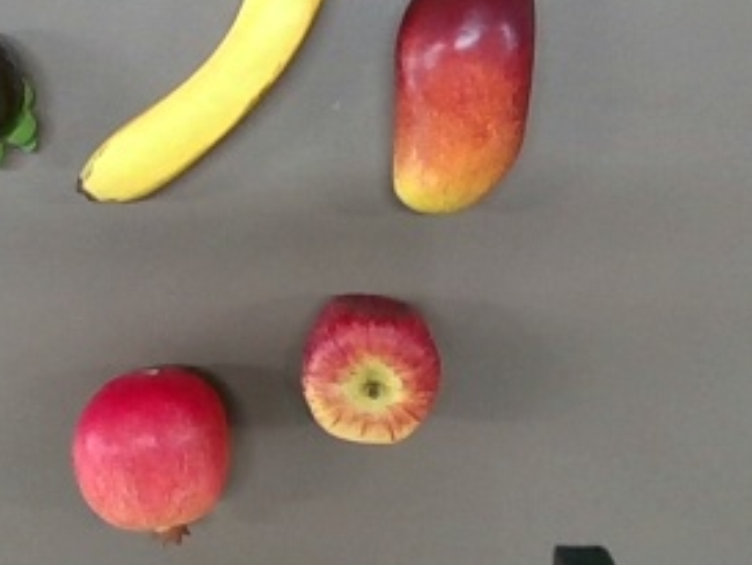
Which side of the image would the apple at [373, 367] move toward on its way to the pomegranate, the left or the right?
A) left B) right
-> A
With the banana as the goal, is the required motion of the apple to the left or to the right in the image?
A) right B) left
-> B
Assuming the banana stays put, should the pomegranate be carried down or up in the picture to reach it?
A) down B) up
-> B
